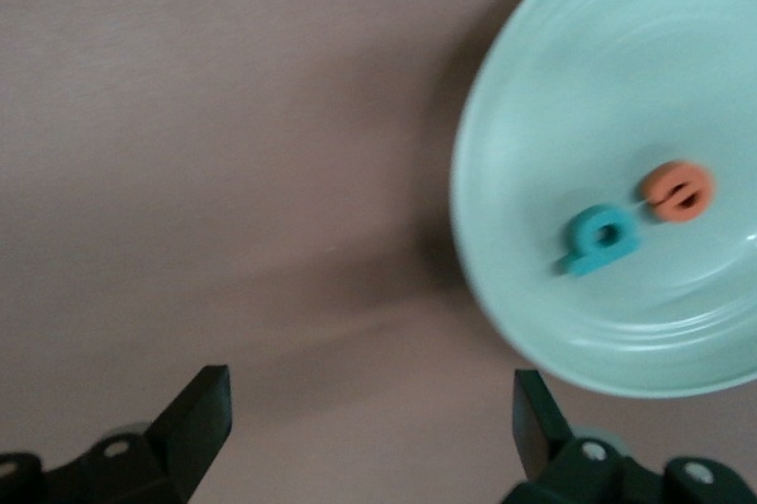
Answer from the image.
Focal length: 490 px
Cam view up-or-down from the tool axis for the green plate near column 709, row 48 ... up
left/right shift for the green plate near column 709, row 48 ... right by 126mm
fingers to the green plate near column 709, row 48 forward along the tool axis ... 34mm
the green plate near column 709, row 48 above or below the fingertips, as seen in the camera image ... above
